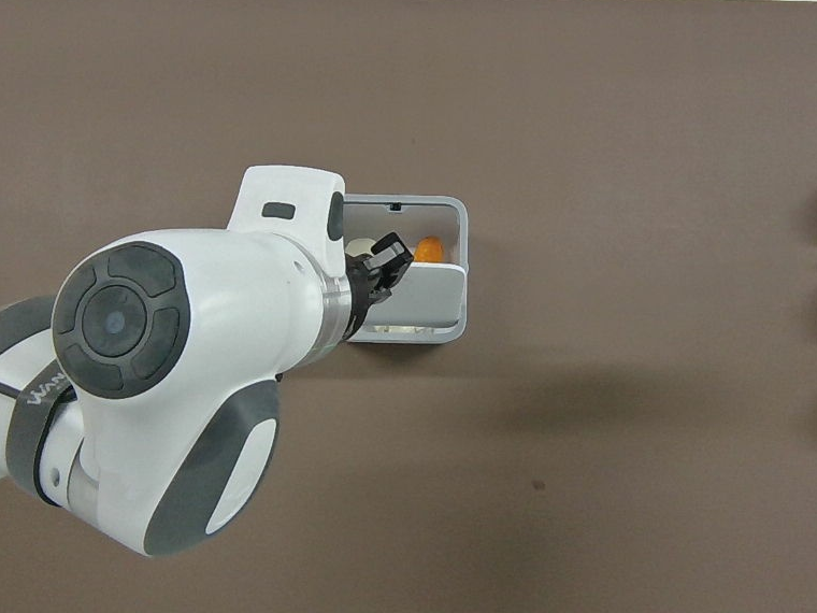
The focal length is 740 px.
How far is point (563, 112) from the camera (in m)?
0.918
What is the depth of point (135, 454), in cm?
35.4
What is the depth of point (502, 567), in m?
0.840
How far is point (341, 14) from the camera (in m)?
0.927
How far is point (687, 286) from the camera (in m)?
0.886
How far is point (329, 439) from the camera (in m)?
0.855
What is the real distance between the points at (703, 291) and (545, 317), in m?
0.194
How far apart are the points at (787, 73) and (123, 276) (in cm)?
88.3
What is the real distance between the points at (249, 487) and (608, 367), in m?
0.553
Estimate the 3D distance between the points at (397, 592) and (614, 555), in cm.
25.2
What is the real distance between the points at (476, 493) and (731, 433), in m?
0.305
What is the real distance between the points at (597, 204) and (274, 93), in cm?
42.0
